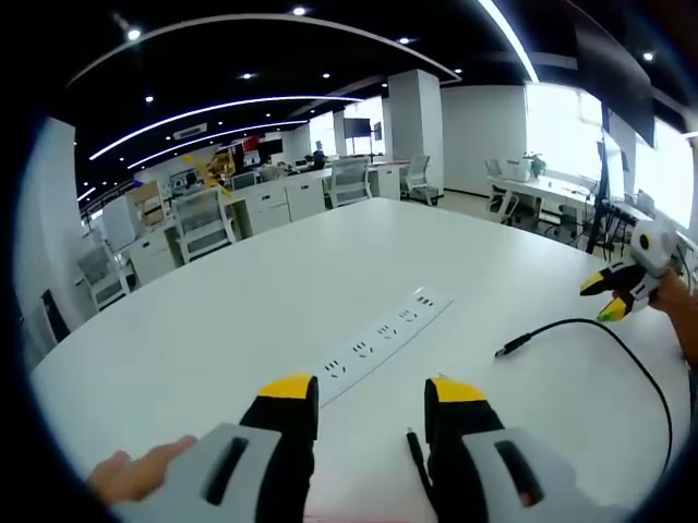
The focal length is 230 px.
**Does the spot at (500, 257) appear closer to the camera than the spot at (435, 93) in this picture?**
yep

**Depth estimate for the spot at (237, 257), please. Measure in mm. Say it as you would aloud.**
five hundred fifty-two millimetres

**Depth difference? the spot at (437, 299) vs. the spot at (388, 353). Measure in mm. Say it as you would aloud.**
eighty millimetres

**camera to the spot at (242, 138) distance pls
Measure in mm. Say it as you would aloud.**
five thousand two hundred sixty-five millimetres

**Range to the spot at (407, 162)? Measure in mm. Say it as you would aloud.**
three thousand four hundred five millimetres

